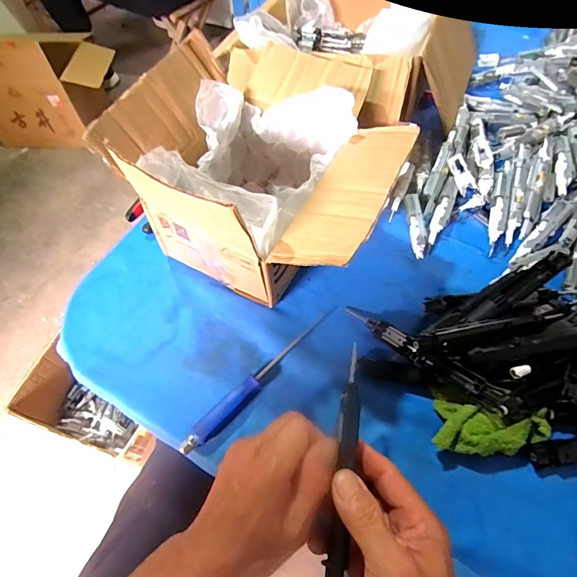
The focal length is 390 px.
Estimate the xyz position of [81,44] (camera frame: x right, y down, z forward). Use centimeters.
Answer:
(-74.8, -88.5, 141.3)

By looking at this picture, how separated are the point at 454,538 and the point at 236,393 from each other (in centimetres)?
22.1

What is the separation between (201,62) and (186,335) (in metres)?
0.31

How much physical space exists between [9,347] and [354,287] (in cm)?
111.7

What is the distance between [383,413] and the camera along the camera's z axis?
0.37m

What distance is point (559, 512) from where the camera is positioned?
32.7cm

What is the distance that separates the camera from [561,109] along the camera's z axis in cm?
53.3

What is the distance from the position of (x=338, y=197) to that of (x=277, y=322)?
5.85 inches

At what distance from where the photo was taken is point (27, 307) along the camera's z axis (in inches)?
46.39

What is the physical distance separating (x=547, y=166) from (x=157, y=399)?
1.689ft

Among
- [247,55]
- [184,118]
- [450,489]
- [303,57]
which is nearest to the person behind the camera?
[450,489]

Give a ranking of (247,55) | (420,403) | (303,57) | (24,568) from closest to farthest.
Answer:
(420,403), (303,57), (247,55), (24,568)

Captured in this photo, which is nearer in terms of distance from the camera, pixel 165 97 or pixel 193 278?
pixel 165 97

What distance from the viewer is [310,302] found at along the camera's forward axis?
17.36 inches

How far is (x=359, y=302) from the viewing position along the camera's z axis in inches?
17.22

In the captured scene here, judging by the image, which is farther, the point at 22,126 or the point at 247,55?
the point at 22,126

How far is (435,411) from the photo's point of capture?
14.52 inches

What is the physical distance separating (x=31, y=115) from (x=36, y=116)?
0.078 ft

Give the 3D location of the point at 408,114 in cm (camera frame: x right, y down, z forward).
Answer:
(16.2, -23.5, 52.7)

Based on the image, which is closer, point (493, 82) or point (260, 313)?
point (260, 313)

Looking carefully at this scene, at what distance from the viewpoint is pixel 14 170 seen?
1436mm

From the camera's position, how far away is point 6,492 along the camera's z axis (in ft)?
3.33

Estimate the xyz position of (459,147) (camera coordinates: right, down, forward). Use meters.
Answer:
(0.221, -0.183, 0.505)
